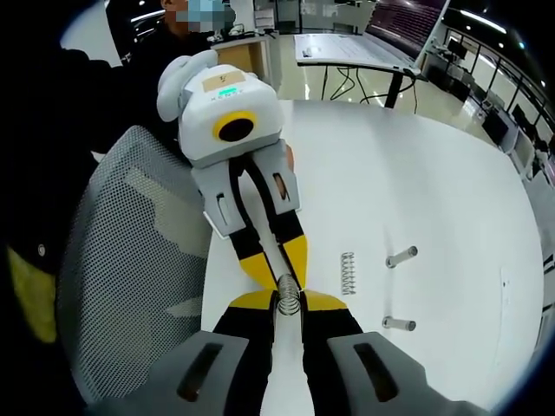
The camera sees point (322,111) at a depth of 0.368 metres.
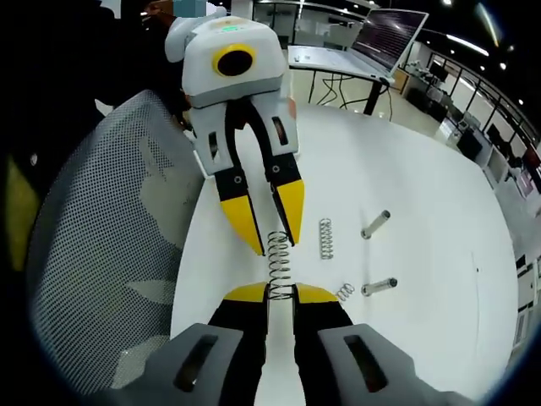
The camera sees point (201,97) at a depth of 0.107 metres.
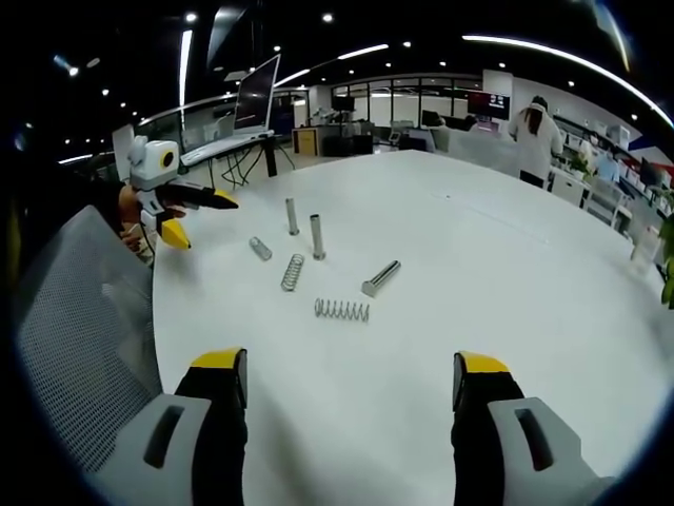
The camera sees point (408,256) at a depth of 0.282 metres.
